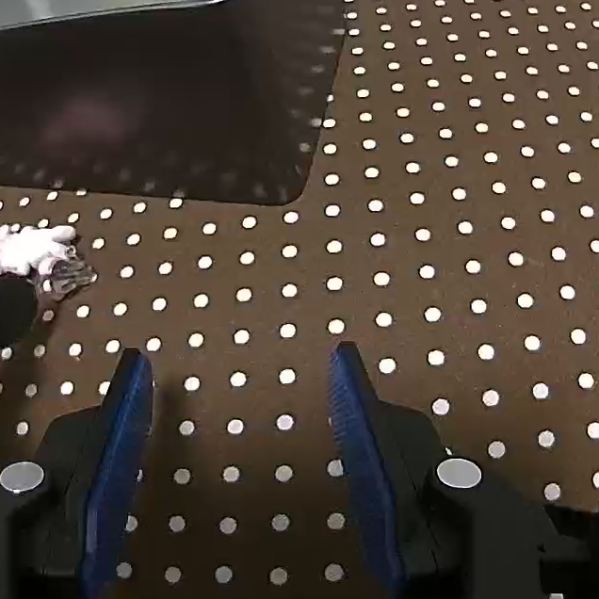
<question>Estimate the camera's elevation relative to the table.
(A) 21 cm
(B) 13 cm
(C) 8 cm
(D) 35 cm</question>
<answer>(B) 13 cm</answer>
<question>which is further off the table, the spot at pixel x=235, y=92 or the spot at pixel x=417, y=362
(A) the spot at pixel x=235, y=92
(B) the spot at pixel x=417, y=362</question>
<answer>(A) the spot at pixel x=235, y=92</answer>
